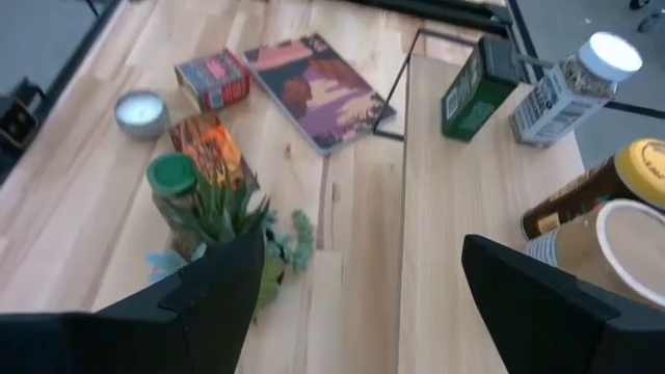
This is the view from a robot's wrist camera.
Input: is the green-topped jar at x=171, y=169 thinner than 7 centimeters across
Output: yes
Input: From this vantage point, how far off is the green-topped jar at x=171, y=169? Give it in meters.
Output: 0.308
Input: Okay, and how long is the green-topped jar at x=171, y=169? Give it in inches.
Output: 2.8
